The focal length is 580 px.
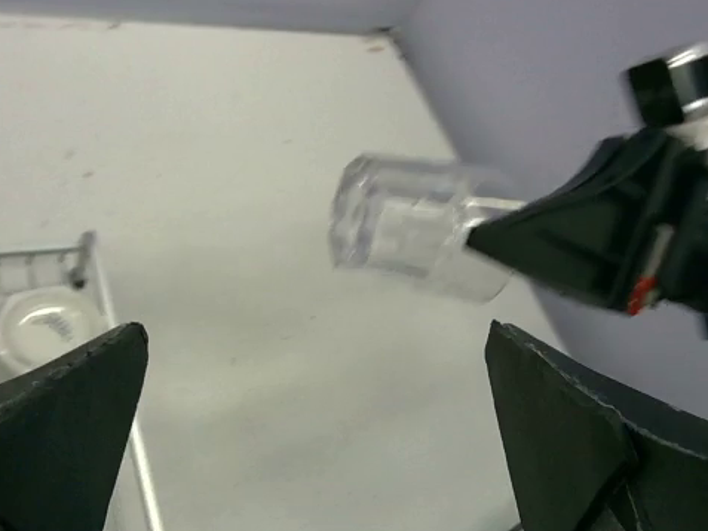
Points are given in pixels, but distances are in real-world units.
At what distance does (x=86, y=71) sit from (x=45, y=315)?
38.8 centimetres

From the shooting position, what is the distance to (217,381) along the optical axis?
1.741 feet

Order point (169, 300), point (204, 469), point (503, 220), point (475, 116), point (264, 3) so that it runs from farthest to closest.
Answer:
point (475, 116) > point (264, 3) > point (169, 300) > point (204, 469) > point (503, 220)

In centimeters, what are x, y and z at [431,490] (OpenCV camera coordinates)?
(7.9, 23.0, 59.0)

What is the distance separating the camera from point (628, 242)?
0.304m

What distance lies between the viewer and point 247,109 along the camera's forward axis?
710 mm

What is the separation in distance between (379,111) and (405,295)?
0.971 ft

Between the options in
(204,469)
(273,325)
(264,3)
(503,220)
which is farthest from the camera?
(264,3)

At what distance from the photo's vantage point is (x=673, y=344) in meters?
0.744

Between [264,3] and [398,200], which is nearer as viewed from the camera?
[398,200]

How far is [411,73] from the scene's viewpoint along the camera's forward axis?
0.945 m

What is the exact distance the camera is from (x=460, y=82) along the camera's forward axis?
0.925 meters

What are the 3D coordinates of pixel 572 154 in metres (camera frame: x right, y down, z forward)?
(0.301, -0.153, 0.805)

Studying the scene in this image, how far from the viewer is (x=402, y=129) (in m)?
0.846

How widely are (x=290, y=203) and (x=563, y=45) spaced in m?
0.438

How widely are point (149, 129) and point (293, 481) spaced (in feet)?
1.296

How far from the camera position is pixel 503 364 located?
5.46 inches

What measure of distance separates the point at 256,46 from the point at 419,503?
0.599 meters

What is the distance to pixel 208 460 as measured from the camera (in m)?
0.494

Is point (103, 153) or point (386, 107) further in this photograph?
point (386, 107)

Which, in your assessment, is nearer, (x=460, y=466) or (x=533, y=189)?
(x=460, y=466)

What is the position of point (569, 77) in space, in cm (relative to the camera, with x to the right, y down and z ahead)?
(29.2, -25.5, 79.0)

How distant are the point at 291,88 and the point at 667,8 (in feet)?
1.519
